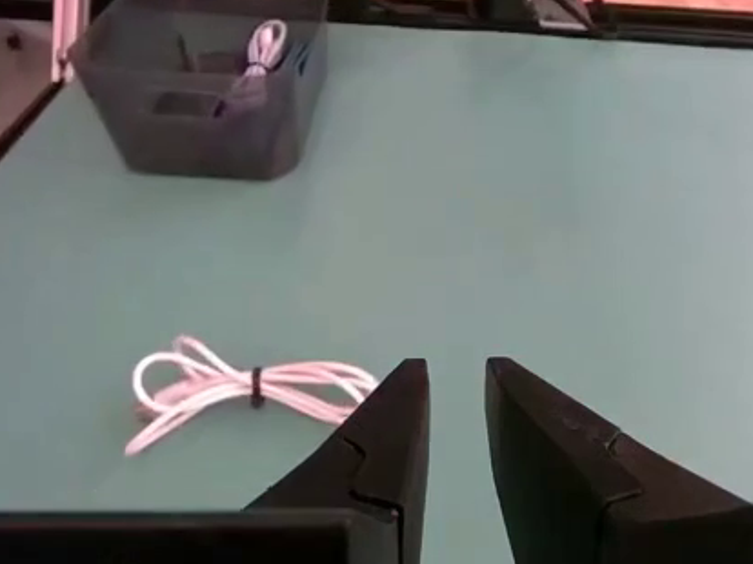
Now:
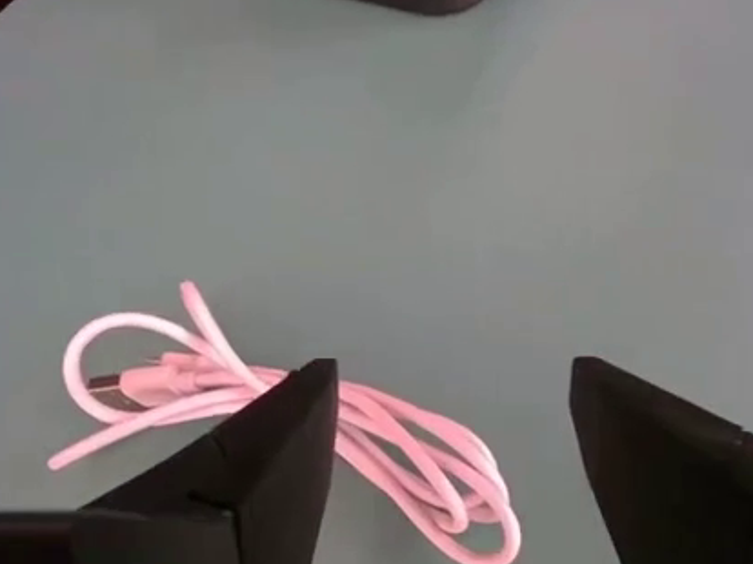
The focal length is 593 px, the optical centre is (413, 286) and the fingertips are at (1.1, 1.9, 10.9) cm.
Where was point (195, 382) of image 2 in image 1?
[205, 383]
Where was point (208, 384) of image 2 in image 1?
[212, 383]
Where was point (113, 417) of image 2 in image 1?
[164, 408]
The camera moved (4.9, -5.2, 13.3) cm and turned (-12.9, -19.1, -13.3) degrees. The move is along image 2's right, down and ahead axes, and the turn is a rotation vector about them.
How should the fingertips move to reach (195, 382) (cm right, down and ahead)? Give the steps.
Same point in image 1: (205, 383)
Lens distortion: small
Corrected for the turn = (205, 383) rotated by (12.9, 19.1, 13.3) degrees = (410, 222)
Disparity in x = 410 - 195 = 215 px
Pixels from centre = 410 - 413 = -3 px
Depth = (focal length * move right - pixels from centre * move ahead) / disparity = (593 * 4.9 - (-3) * 13.3) / 215 = (2905.7 - (-39.9)) / 215 = 2945.6 / 215 = 13.7 cm
Right of the camera = (x - centre x) * depth / focal length = (195 - 413) * 13.7 / 593 = -5.0 cm
Down from the camera = (y - centre y) * depth / focal length = (382 - 286) * 13.7 / 593 = 2.2 cm
Offset = (right, down, depth) - fingertips = (-5.0, 2.2, 13.7) - (1.1, 1.9, 10.9) = (-6.1, 0.3, 2.8) cm
Is that point where the fingertips would close? no
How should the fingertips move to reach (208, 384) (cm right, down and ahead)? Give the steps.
Same point in image 1: (212, 383)
Lens distortion: small
Corrected for the turn = (212, 383) rotated by (12.9, 19.1, 13.3) degrees = (416, 223)
Disparity in x = 416 - 208 = 208 px
Pixels from centre = 416 - 413 = 3 px
Depth = (focal length * move right - pixels from centre * move ahead) / disparity = (593 * 4.9 - 3 * 13.3) / 208 = (2905.7 - 39.9) / 208 = 2865.8 / 208 = 13.8 cm
Right of the camera = (x - centre x) * depth / focal length = (208 - 413) * 13.8 / 593 = -4.8 cm
Down from the camera = (y - centre y) * depth / focal length = (384 - 286) * 13.8 / 593 = 2.3 cm
Offset = (right, down, depth) - fingertips = (-4.8, 2.3, 13.8) - (1.1, 1.9, 10.9) = (-5.9, 0.4, 2.9) cm
Is that point where the fingertips would close? no
